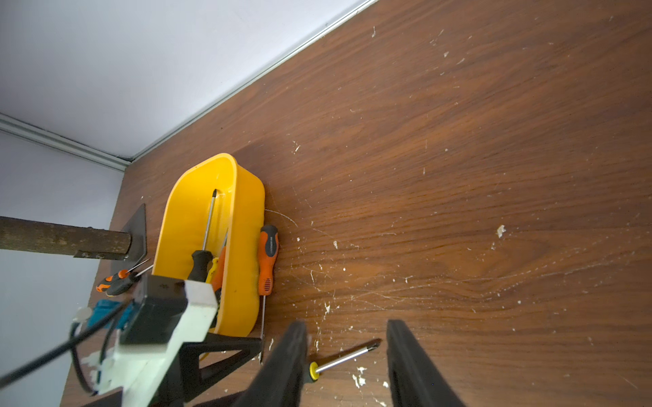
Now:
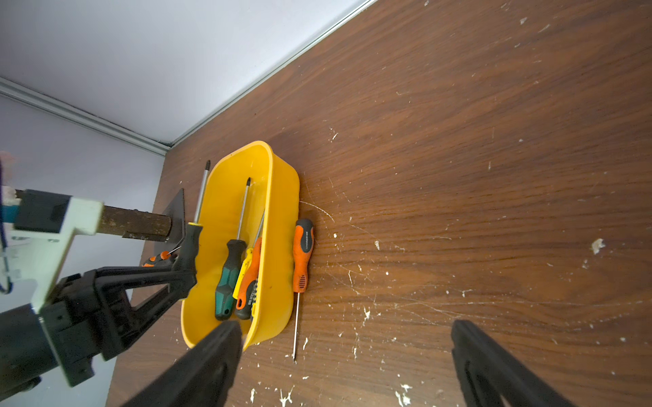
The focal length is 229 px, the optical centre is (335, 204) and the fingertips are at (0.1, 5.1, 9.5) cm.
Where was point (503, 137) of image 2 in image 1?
[433, 148]
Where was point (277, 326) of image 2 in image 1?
[243, 330]
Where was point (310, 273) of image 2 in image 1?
[275, 276]
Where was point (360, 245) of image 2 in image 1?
[320, 246]
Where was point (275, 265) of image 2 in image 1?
[240, 271]
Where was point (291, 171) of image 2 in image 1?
[256, 182]
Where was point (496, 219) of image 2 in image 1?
[430, 215]
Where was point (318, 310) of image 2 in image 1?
[283, 310]
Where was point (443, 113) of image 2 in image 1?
[388, 128]
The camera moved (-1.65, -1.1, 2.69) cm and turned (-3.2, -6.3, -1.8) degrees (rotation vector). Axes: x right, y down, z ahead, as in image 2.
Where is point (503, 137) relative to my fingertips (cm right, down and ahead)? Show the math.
Match in image 1: (433, 148)
Lens distortion: small
Without the rotation = (433, 148) rotated by (3.2, 6.3, 1.8) degrees = (468, 134)
Disparity in x = 468 - 503 = -35 px
Pixels from centre = 468 - 335 = 133 px
Depth = (focal length * move right - pixels from centre * move ahead) / disparity = (229 * (-1.65) - 133 * 2.69) / (-35) = (-377.85 - 357.77) / (-35) = -735.62 / (-35) = 21.0 cm
Right of the camera: about 15.4 cm
Down from the camera: about -5.8 cm
From the fingertips = (right, down, depth) - fingertips = (15.4, -5.8, 21.0) - (0.1, 5.1, 9.5) = (15.3, -10.9, 11.5) cm
Between the fingers? no
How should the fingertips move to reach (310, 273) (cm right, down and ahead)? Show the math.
Match in image 1: (275, 276)
Lens distortion: small
Without the rotation = (275, 276) rotated by (3.2, 6.3, 1.8) degrees = (300, 259)
Disparity in y = 259 - 273 = -14 px
Pixels from centre = 259 - 204 = 55 px
Depth = (focal length * move down - pixels from centre * move ahead) / disparity = (229 * (-1.1) - 55 * 2.69) / (-14) = (-251.9 - 147.95) / (-14) = -399.85 / (-14) = 28.6 cm
Right of the camera: about -3.2 cm
Down from the camera: about 8.0 cm
From the fingertips = (right, down, depth) - fingertips = (-3.2, 8.0, 28.6) - (0.1, 5.1, 9.5) = (-3.3, 2.9, 19.1) cm
Between the fingers? no
